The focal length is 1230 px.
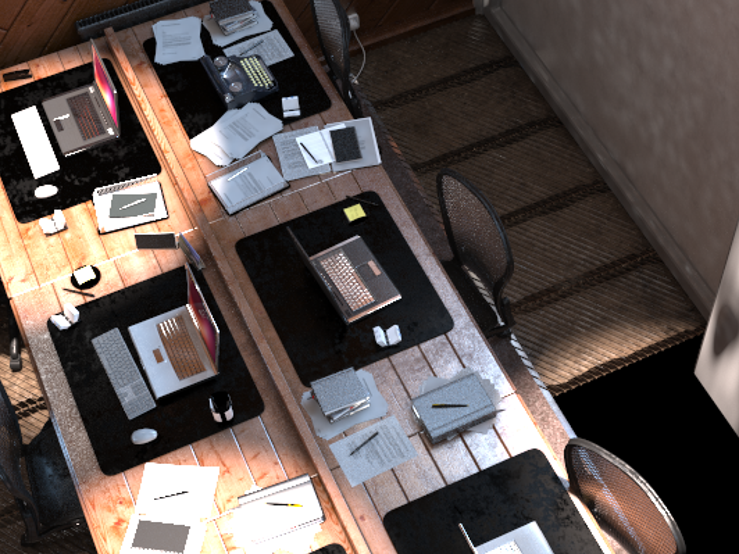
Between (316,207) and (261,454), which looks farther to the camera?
(316,207)

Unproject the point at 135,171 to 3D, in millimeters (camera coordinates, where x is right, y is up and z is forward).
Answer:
(-1068, 478, 5737)

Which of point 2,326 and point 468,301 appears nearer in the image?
point 468,301

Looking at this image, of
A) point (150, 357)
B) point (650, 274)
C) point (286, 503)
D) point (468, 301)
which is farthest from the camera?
point (650, 274)

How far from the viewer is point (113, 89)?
5.68 m

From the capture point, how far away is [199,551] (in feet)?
15.0

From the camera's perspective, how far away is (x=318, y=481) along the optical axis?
4732 millimetres

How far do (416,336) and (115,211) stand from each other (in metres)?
1.51

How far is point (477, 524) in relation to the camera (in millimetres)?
4569

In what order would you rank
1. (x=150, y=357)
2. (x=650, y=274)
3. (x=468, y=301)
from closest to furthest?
(x=150, y=357)
(x=468, y=301)
(x=650, y=274)

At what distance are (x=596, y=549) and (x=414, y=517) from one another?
690 mm

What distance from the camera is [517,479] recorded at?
15.3 feet

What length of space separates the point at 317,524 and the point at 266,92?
2256 millimetres

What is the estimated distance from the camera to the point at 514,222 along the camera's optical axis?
6.38m

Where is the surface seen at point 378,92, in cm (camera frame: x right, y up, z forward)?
(5, 103, 699)

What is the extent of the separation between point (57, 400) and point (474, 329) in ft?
5.66

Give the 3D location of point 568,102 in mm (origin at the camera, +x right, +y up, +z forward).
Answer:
(1079, 943, 6701)

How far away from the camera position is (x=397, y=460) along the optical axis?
187 inches

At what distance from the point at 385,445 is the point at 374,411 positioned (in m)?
0.16

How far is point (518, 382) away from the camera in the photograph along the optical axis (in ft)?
19.0

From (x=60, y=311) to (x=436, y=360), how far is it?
5.32 feet

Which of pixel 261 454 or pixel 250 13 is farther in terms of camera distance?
pixel 250 13

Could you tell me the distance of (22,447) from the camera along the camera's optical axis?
520 cm
